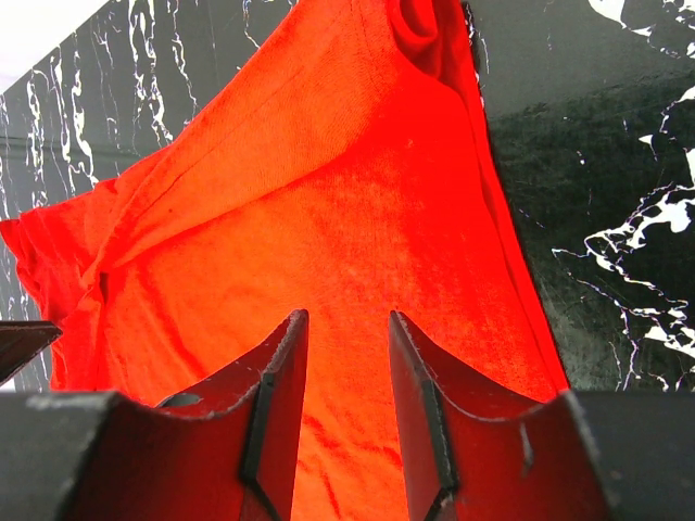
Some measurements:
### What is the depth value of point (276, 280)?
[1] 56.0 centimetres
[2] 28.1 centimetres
2

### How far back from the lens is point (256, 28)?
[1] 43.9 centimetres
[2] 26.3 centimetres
2

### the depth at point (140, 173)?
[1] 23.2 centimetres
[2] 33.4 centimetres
2

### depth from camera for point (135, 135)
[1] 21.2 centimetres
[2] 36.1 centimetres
2

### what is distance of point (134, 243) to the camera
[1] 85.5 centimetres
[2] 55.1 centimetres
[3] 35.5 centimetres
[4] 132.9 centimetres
3

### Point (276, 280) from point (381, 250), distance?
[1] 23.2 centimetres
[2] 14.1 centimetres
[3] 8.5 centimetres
3

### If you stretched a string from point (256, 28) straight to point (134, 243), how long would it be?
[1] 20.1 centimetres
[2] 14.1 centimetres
1

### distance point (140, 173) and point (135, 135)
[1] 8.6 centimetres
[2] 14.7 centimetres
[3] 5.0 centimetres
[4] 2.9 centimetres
3

